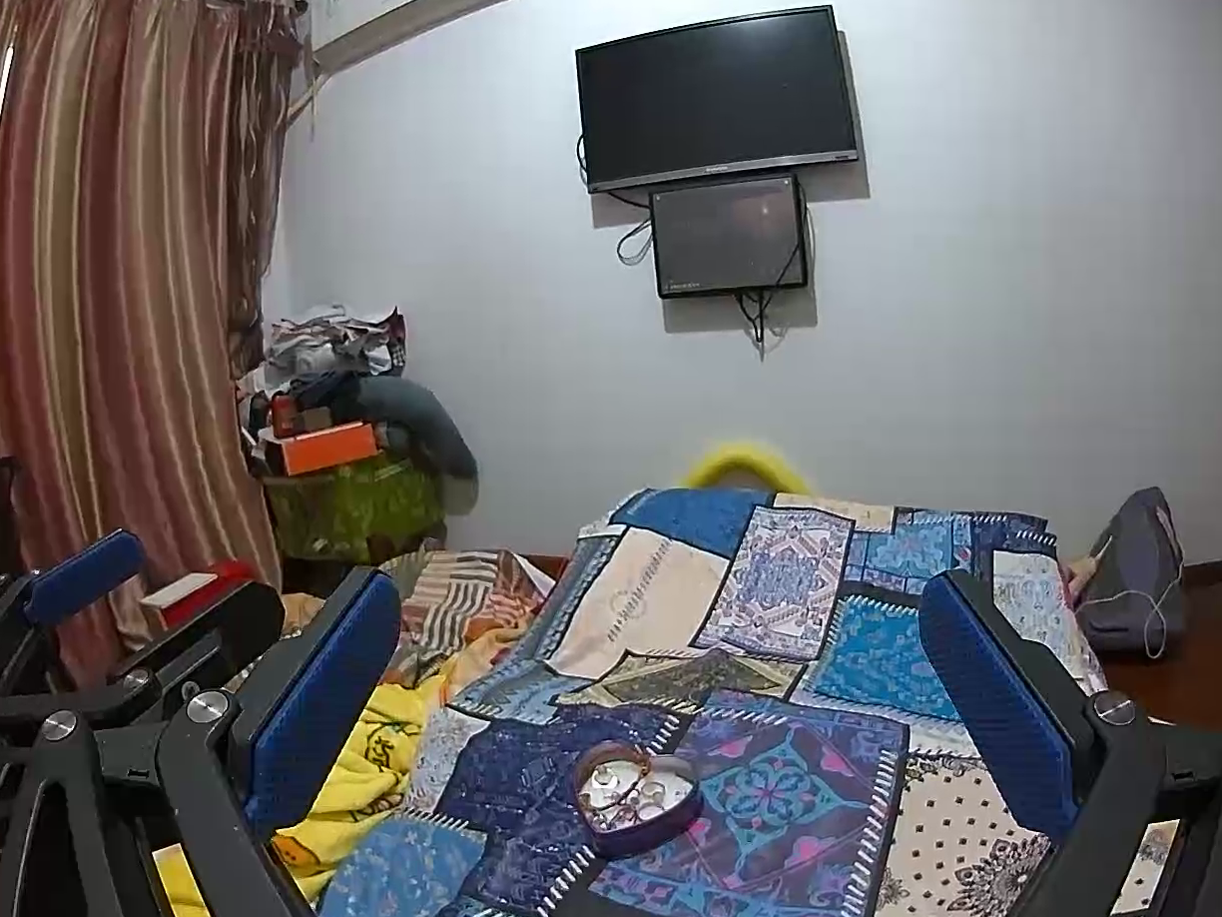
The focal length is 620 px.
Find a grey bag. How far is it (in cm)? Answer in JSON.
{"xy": [1130, 609], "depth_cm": 110.6}
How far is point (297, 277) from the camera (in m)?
2.090
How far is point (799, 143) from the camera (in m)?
1.421
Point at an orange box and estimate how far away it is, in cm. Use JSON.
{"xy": [348, 443], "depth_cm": 159.9}
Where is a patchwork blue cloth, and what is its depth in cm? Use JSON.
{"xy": [709, 519], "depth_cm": 98.6}
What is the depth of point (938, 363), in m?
1.482
